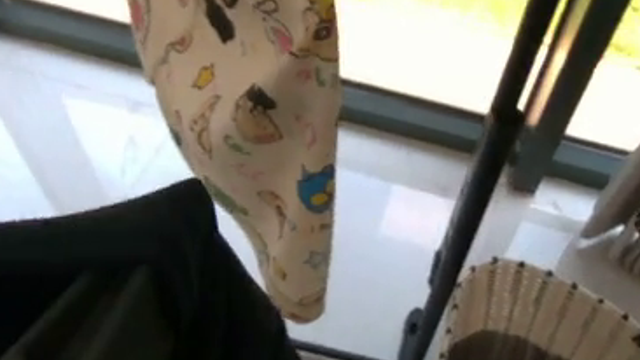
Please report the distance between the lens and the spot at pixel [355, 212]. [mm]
1325 mm
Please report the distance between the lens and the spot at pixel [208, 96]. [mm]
447 mm
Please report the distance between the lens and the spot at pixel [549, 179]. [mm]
1406 mm
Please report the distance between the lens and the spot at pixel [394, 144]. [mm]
1464 mm
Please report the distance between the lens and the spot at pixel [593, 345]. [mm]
708 mm
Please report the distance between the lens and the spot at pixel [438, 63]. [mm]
1407 mm
